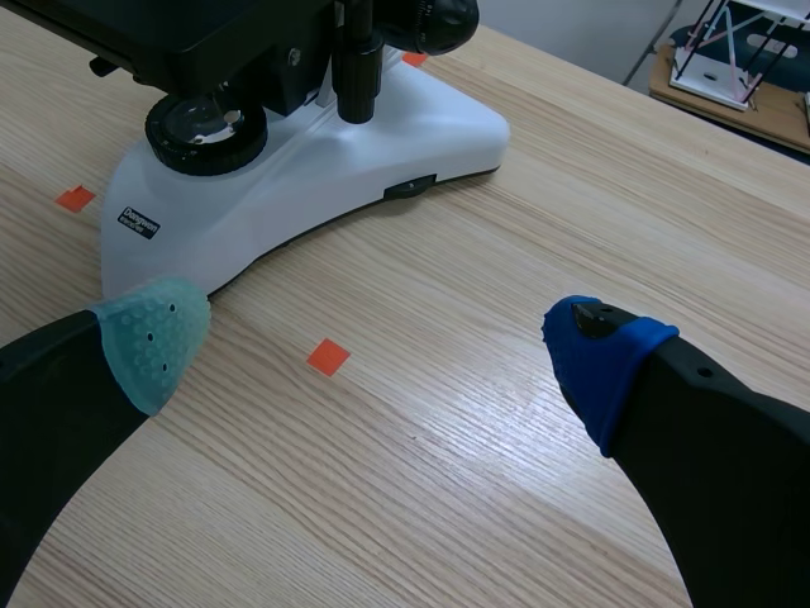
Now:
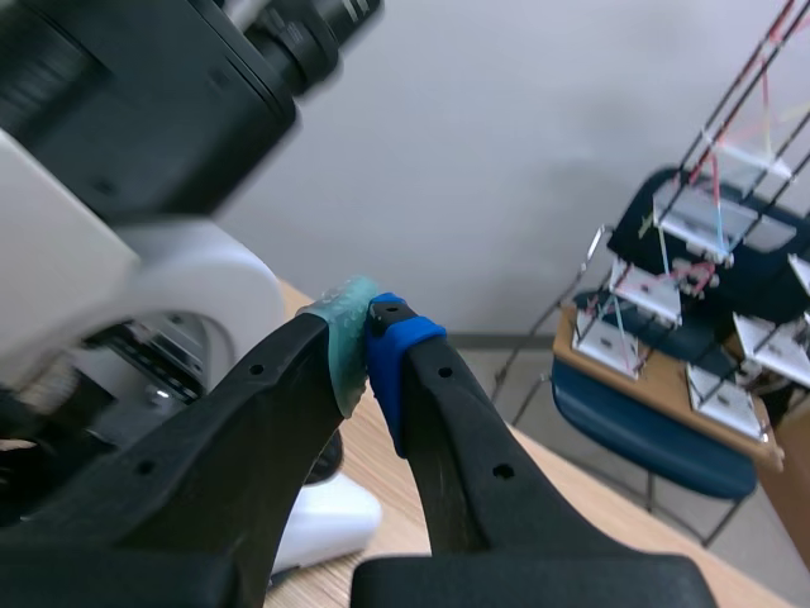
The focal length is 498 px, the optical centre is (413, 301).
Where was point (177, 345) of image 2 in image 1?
out of view
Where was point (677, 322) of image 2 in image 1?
[805, 25]
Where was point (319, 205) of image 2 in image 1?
out of view
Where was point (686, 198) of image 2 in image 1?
out of view
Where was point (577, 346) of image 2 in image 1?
[676, 81]
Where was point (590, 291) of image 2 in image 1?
[689, 24]
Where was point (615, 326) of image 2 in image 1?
[722, 56]
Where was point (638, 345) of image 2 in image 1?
[747, 77]
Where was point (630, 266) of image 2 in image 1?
out of view
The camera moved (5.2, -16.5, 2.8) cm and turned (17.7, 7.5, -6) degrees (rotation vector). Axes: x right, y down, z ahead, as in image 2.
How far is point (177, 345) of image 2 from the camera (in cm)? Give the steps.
In image 1: out of view, so can't triangulate
Estimated depth ≈ 25.5 cm
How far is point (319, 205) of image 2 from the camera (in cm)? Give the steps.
In image 1: out of view, so can't triangulate
Estimated depth ≈ 119.6 cm
